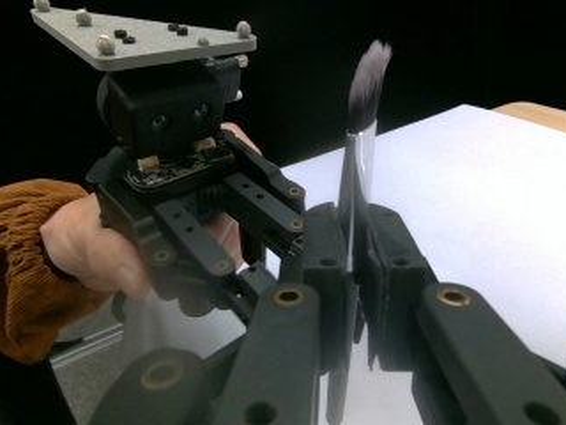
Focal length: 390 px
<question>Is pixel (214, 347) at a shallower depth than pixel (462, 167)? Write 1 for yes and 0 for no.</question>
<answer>1</answer>
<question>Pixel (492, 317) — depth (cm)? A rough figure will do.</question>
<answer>6</answer>
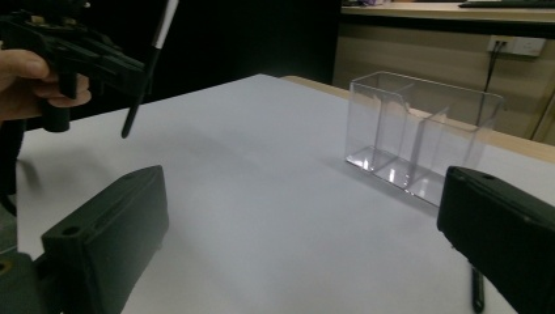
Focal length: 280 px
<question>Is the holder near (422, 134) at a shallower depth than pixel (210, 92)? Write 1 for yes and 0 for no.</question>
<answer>1</answer>
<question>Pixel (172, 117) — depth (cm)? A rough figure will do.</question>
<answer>50</answer>
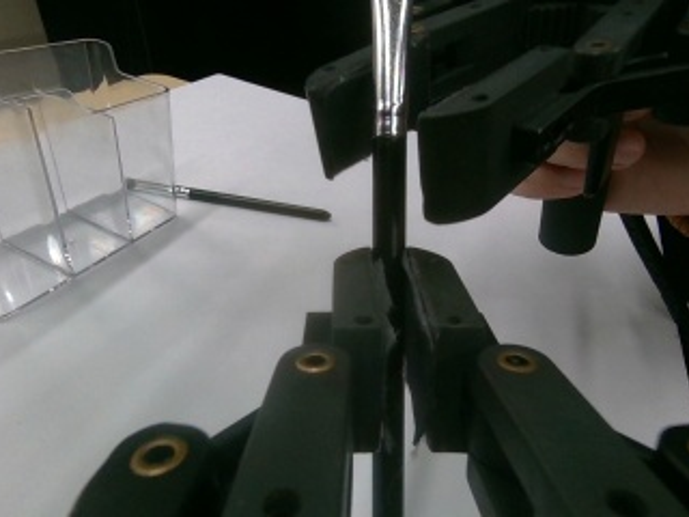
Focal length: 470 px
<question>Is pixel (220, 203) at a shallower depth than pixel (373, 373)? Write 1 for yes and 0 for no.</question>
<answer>0</answer>
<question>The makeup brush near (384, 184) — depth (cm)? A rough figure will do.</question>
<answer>9</answer>
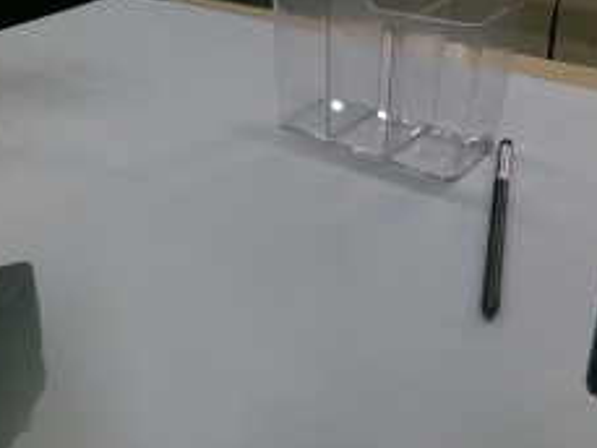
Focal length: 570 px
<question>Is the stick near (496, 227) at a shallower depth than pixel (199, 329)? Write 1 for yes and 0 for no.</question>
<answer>0</answer>
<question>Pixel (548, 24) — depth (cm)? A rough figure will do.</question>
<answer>143</answer>
